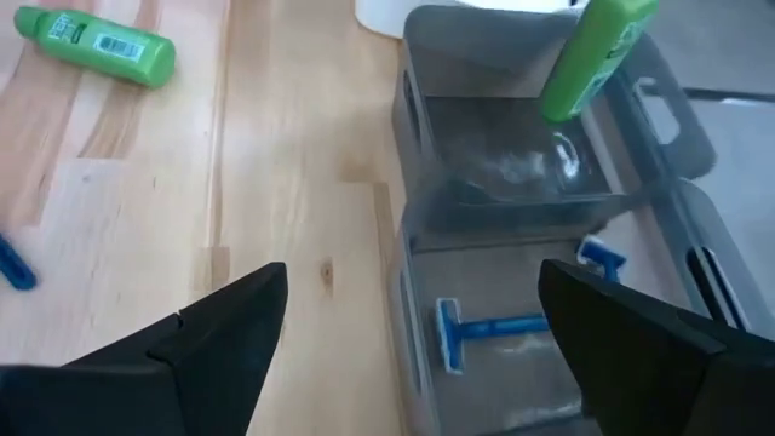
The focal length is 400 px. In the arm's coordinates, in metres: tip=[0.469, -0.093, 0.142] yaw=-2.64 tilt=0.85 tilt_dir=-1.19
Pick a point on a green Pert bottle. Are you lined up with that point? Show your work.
Green Pert bottle: at (614, 18)
Where the gripper would land if lowered vertically: (367, 359)
Gap right in the picture ~ 0.092 m
Gap up in the picture ~ 0.125 m
Picture right, in the arm's axes = (cos(yaw), sin(yaw)) = (cos(-2.64), sin(-2.64)) = (-0.877, -0.481)
Picture up, in the arm's axes = (-sin(yaw), cos(yaw)) = (0.481, -0.877)
Move = gap right * picture right + gap up * picture up = 0.092 * (-0.877, -0.481) + 0.125 * (0.481, -0.877) = (-0.021, -0.154) m
New position = tip + move = (0.469, -0.093) + (-0.021, -0.154) = (0.448, -0.247) m
Distance to move = sqrt((-0.021)**2 + (-0.154)**2) = 0.155 m
Lined up (within 0.02 m)? 0.155 >= 0.02, so no
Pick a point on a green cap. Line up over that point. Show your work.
Green cap: at (22, 23)
Where the gripper would land if lowered vertically: (367, 359)
Gap right in the picture ~ -0.249 m
Gap up in the picture ~ 0.207 m
Picture right, in the arm's axes = (cos(yaw), sin(yaw)) = (cos(-2.64), sin(-2.64)) = (-0.877, -0.481)
Picture up, in the arm's axes = (-sin(yaw), cos(yaw)) = (0.481, -0.877)
Move = gap right * picture right + gap up * picture up = -0.249 * (-0.877, -0.481) + 0.207 * (0.481, -0.877) = (0.318, -0.062) m
New position = tip + move = (0.469, -0.093) + (0.318, -0.062) = (0.787, -0.155) m
Distance to move = sqrt(0.318**2 + (-0.062)**2) = 0.324 m
Already lined up (within 0.02 m)? 0.324 >= 0.02, so no
